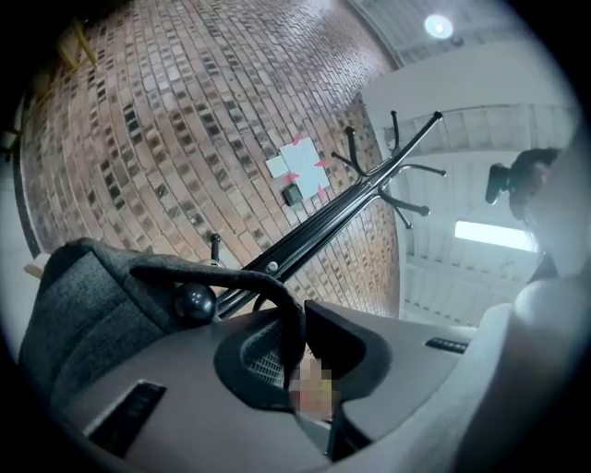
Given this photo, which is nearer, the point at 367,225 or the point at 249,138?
the point at 249,138

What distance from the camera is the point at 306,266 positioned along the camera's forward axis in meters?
0.832

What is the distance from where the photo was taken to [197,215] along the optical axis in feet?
1.640

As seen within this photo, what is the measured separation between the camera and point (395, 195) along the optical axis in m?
1.355

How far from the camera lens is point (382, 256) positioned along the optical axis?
53.32 inches

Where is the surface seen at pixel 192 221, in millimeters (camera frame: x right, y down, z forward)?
(-427, -61, 493)

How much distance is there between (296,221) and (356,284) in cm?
85.7

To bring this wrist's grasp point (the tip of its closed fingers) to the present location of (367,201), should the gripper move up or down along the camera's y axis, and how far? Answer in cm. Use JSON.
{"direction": "up", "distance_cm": 12.8}

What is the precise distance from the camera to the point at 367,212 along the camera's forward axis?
42.61 inches

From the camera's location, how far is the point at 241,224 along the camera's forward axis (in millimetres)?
605

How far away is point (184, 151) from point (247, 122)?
31.0 centimetres

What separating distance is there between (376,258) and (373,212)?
0.469 meters

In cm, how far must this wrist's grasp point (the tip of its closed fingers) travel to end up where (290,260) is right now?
9.1

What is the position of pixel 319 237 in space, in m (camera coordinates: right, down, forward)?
(0.036, 0.003, 0.221)

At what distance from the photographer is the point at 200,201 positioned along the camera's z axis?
499mm

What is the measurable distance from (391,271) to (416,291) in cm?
126.9

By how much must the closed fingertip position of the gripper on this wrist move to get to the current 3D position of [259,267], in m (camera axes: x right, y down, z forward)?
(-0.058, -0.011, 0.070)

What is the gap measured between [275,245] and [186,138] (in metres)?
0.629

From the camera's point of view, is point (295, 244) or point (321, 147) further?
point (321, 147)

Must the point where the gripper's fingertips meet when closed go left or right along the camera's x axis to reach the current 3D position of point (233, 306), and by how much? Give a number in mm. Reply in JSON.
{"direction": "left", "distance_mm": 90}

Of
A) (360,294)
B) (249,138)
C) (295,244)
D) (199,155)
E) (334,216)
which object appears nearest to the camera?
(295,244)

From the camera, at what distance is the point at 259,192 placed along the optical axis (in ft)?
2.043

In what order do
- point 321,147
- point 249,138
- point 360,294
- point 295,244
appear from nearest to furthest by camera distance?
point 295,244, point 249,138, point 321,147, point 360,294

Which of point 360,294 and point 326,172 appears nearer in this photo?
point 326,172

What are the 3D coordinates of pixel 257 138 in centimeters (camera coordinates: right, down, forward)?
(-18.6, -46.3, 56.5)

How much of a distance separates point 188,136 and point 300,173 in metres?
0.559

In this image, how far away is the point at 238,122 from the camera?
50.7 centimetres
